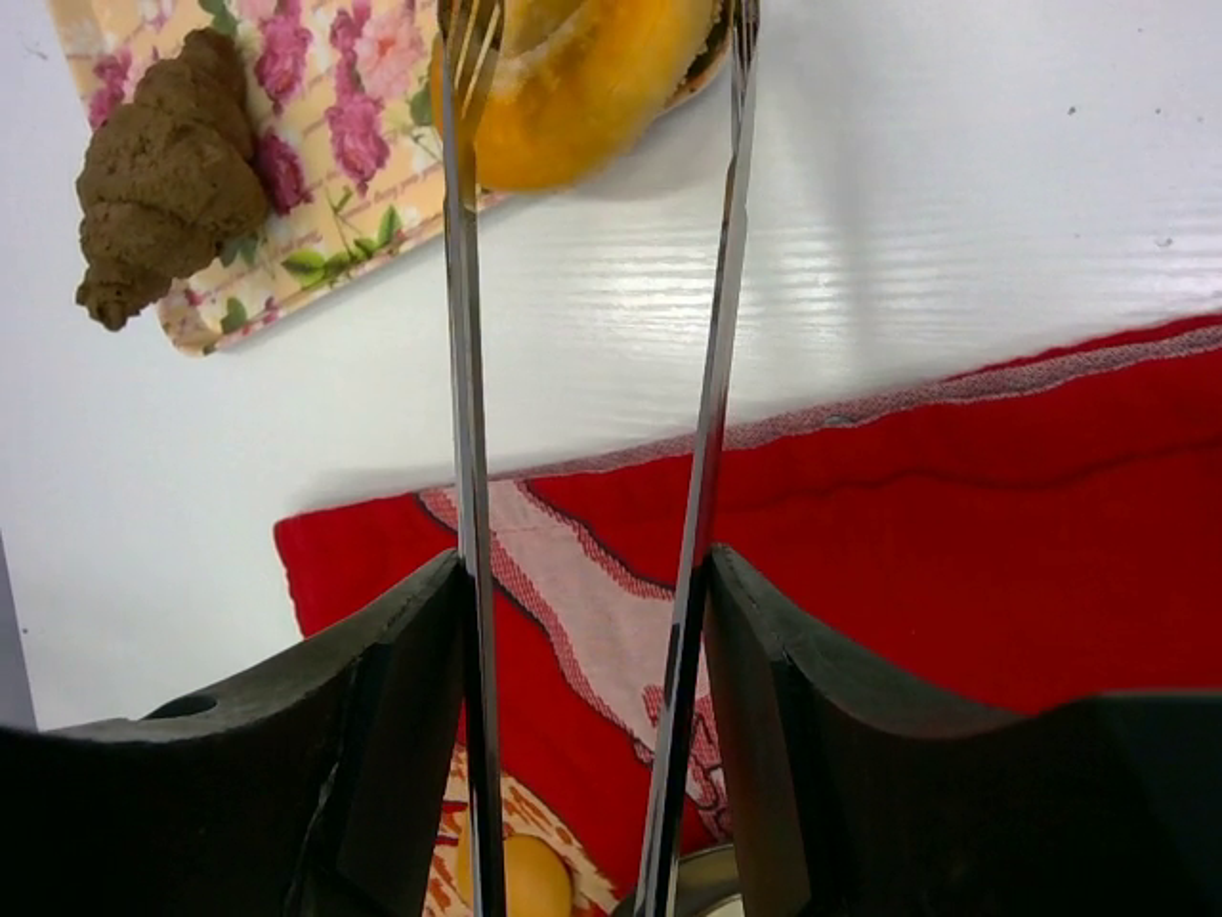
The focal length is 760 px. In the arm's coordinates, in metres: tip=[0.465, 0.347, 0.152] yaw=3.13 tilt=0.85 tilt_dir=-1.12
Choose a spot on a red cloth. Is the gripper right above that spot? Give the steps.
Red cloth: pixel (1007, 526)
Where the gripper would land: (746, 484)
Error right in the picture: about 0.074 m
Error up in the picture: about -0.008 m
Picture right, in the arm's axes = (cos(yaw), sin(yaw)) = (cos(3.13), sin(3.13)) = (-1.000, 0.012)
Picture up, in the arm's axes = (-sin(yaw), cos(yaw)) = (-0.012, -1.000)
Move = error right * picture right + error up * picture up = 0.074 * (-1.000, 0.012) + (-0.008) * (-0.012, -1.000) = (-0.074, 0.009) m
Target = tip + move = (0.465, 0.347) + (-0.074, 0.009) = (0.391, 0.356) m
Distance to move = sqrt((-0.074)^2 + 0.009^2) = 0.075 m
Lined up (within 0.02 m)? 0.075 >= 0.02, so no
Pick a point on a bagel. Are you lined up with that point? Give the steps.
Bagel: pixel (587, 67)
Where the gripper would land: (746, 484)
Error right in the picture: about -0.029 m
Error up in the picture: about 0.115 m
Picture right, in the arm's axes = (cos(yaw), sin(yaw)) = (cos(3.13), sin(3.13)) = (-1.000, 0.012)
Picture up, in the arm's axes = (-sin(yaw), cos(yaw)) = (-0.012, -1.000)
Move = error right * picture right + error up * picture up = -0.029 * (-1.000, 0.012) + 0.115 * (-0.012, -1.000) = (0.028, -0.115) m
Target = tip + move = (0.465, 0.347) + (0.028, -0.115) = (0.493, 0.232) m
Distance to move = sqrt(0.028^2 + (-0.115)^2) = 0.118 m
Lined up (within 0.02 m)? 0.118 >= 0.02, so no
